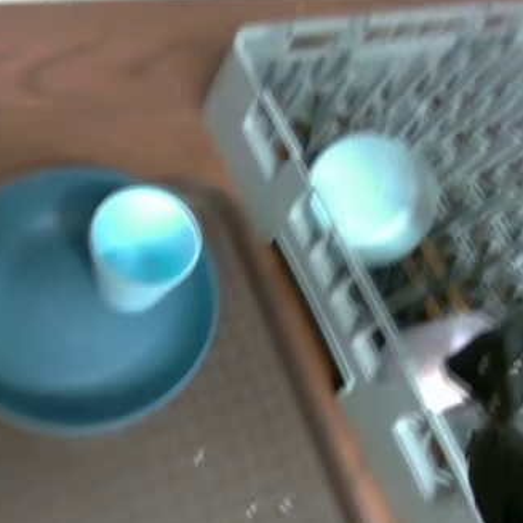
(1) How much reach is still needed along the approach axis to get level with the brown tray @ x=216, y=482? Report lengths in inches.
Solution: about 8.4 in
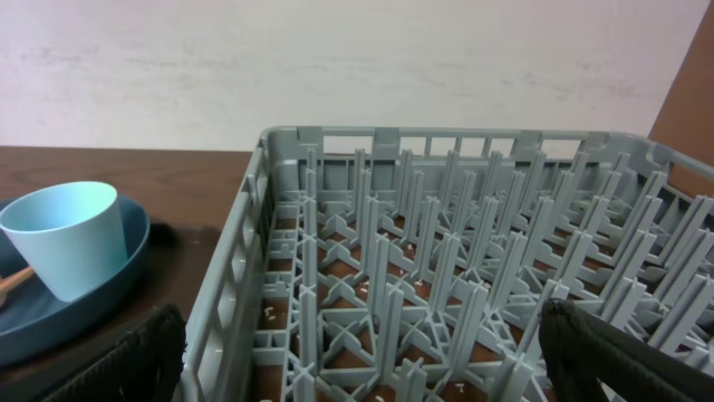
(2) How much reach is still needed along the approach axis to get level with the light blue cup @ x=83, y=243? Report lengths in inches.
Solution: about 6.3 in
